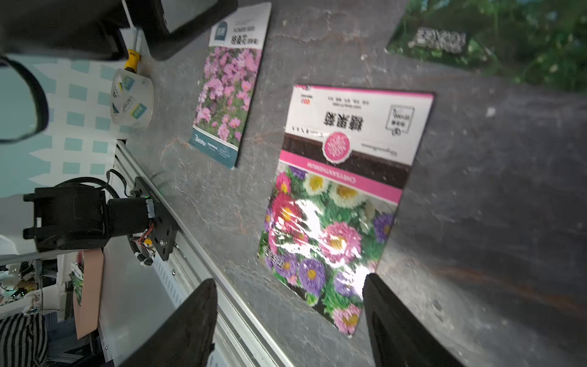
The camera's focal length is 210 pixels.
Any idea how far the spot at (487, 210) is from the spot at (445, 317)? Use cm. No need to be exact. Digits only.
7
Estimate depth: the spot at (197, 226). Use cm. No need to be exact. Digits only.
31
Depth estimate for the spot at (208, 169), please. Use cm. No need to be exact. Digits only.
29
Depth comparison between the spot at (206, 163) and the spot at (344, 165): which is farther?
spot at (206, 163)
Which is closer to the camera if you compare the spot at (289, 235) and the spot at (445, 317)?
spot at (445, 317)
How far away from the viewer does the spot at (487, 210) sit? Use cm. No need to be exact. Digits only.
12
Any idea how far the spot at (344, 165) is from the spot at (208, 169)? Use cm. No need to be exact. Digits only.
20
